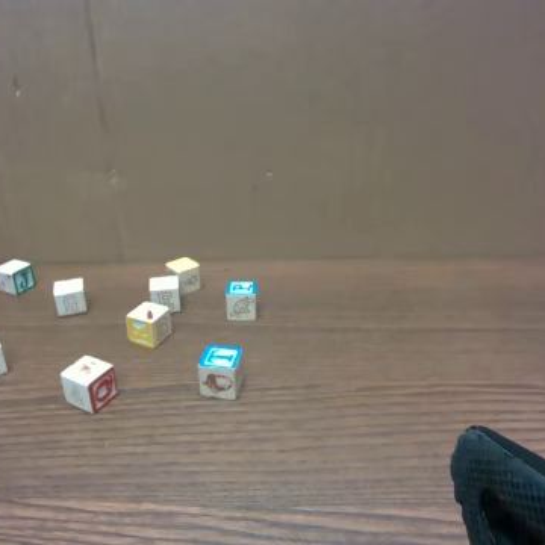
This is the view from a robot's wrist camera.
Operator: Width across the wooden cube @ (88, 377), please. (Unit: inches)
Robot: 1.8
